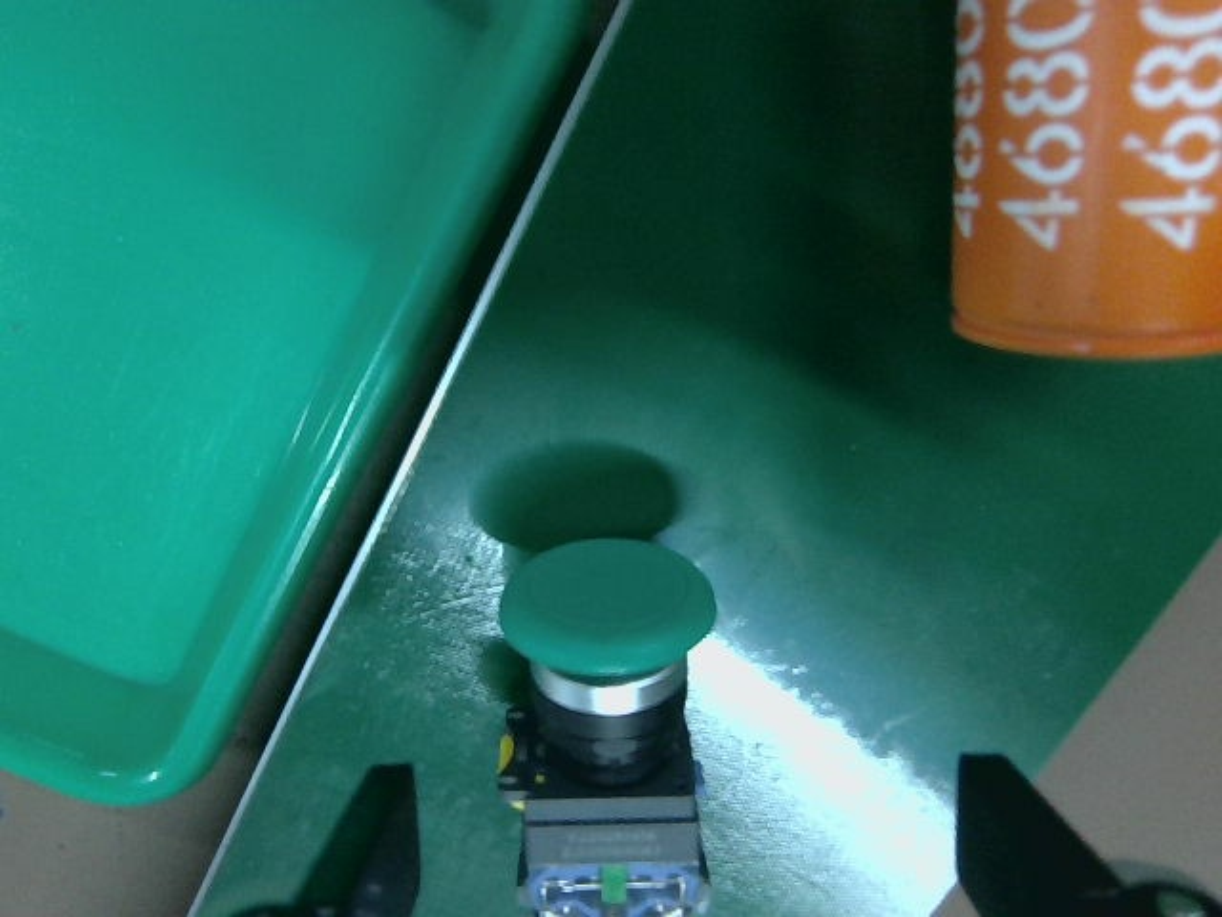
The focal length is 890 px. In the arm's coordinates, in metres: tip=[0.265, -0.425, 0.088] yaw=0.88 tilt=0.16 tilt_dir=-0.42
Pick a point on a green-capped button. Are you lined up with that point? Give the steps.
Green-capped button: at (604, 606)
Spot straight below the gripper: (680, 778)
Error right in the image ≈ -0.012 m
Error up in the image ≈ 0.034 m
Image right, in the arm's axes = (cos(yaw), sin(yaw)) = (cos(0.88), sin(0.88)) = (0.637, 0.771)
Image up, in the arm's axes = (-sin(yaw), cos(yaw)) = (-0.771, 0.637)
Move = error right · image right + error up · image up = -0.012 · (0.637, 0.771) + 0.034 · (-0.771, 0.637) = (-0.034, 0.012) m
Goal = tip + move = (0.265, -0.425) + (-0.034, 0.012) = (0.231, -0.413) m
Distance to move = √((-0.034)² + 0.012²) = 0.036 m
Lined up (within 0.02 m)? 0.036 ≥ 0.02, so no
